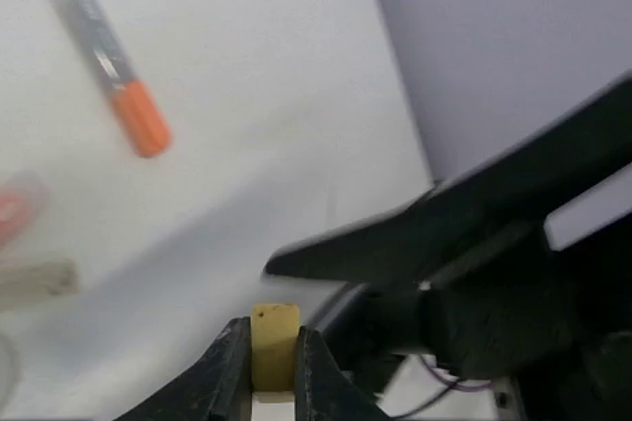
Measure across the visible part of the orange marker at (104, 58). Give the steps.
Actual size ~ 2.1 cm
Edges: (90, 66), (121, 49)
Size in the image = sqrt((121 - 90)**2 + (66 - 49)**2) = 35 px
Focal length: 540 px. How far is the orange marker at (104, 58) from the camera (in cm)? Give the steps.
Depth = focal length * actual size / size in the image = 540 * 2.1 / 35 = 32.4 cm
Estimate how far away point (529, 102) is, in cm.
63.5
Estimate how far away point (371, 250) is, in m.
0.17
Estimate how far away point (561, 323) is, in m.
0.17
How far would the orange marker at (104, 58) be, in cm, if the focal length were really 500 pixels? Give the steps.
Depth = focal length * actual size / size in the image = 500 * 2.1 / 35 = 30.0 cm
